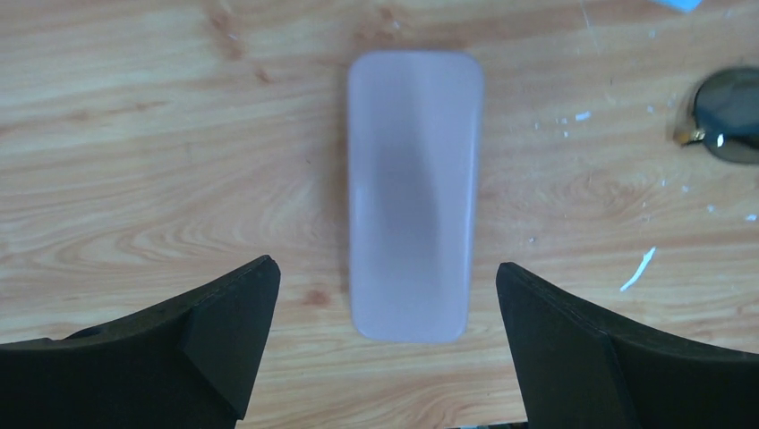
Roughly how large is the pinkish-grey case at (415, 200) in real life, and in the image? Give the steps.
Actual size ~ 16.0 cm
Edges: (415, 51), (415, 341)
Size in pixels = 341 - 51 = 290 px
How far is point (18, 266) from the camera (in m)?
0.26
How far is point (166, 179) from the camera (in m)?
0.24
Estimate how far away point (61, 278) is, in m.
0.26
